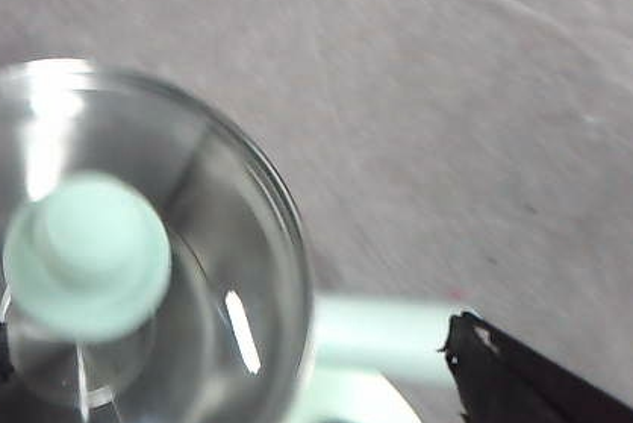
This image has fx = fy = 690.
Does the lid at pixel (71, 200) come after or before the image centre in a left-to-right scan?
Options: after | before
=> before
Laying a cloth over one half of the frame, right or left, which half leaves the lid uncovered?
Options: left | right
=> right
In the camera's view, would moving the gripper a little to the right bring it sideways nearer to the mint-green knob?
Options: no | yes
=> no
Would shifting the gripper slightly rightward, as seen by the camera, bring it nearer to the mint-green knob?
Options: yes | no
=> no
